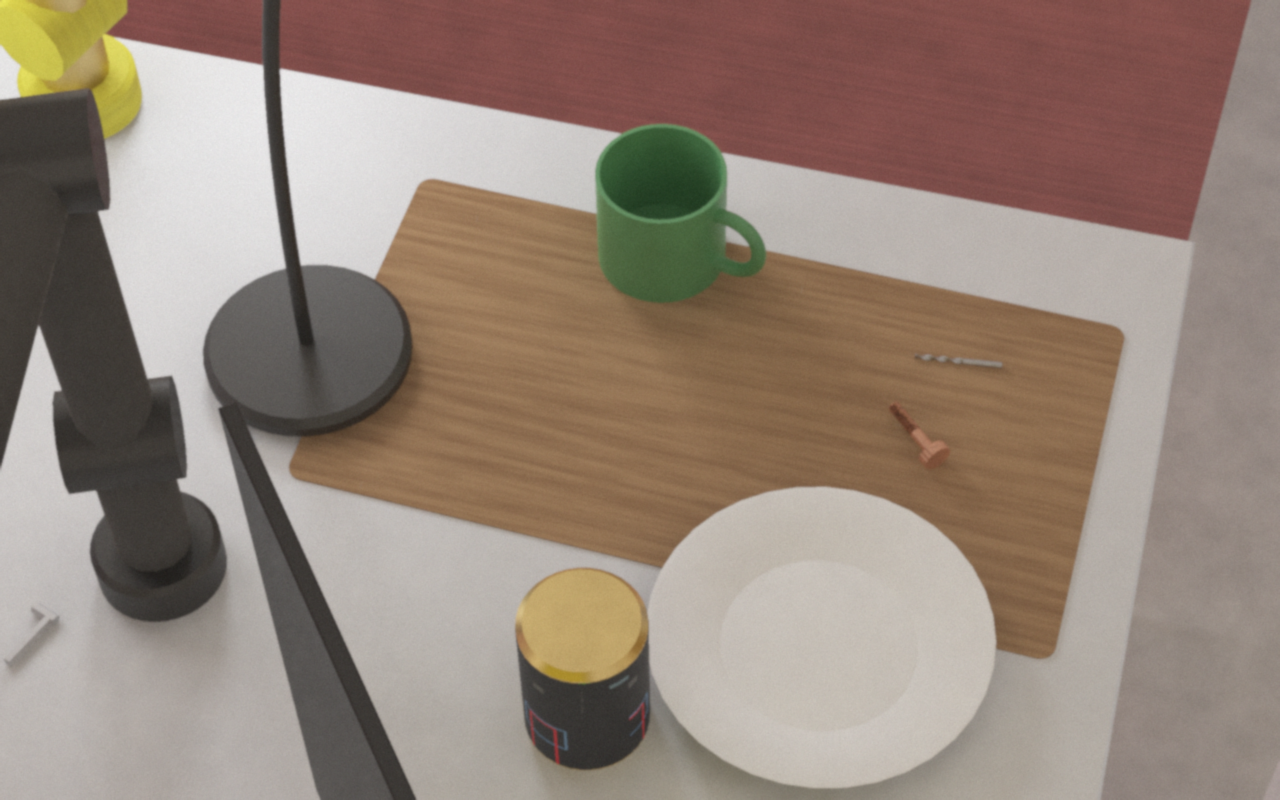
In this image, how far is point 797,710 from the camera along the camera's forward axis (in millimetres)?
1416

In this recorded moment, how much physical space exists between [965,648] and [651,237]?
335 millimetres

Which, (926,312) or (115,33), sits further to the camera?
(115,33)

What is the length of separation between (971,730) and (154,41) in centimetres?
107.2

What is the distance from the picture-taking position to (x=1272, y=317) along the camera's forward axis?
269.1 centimetres

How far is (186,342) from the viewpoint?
1.591 metres

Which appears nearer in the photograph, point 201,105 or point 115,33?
point 201,105

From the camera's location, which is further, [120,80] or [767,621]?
[120,80]

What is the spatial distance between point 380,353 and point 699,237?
0.219 metres

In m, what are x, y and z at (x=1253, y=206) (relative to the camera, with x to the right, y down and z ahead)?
(0.708, -0.223, 2.788)

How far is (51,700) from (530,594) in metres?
0.309

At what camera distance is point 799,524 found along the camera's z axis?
148.4 cm

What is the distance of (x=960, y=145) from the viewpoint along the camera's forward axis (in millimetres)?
1963

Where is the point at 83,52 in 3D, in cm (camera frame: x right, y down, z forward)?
(-37.8, -23.6, 164.1)

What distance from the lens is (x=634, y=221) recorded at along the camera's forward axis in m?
1.544

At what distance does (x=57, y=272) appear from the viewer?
3.987 feet

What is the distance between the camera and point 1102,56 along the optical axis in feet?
6.054
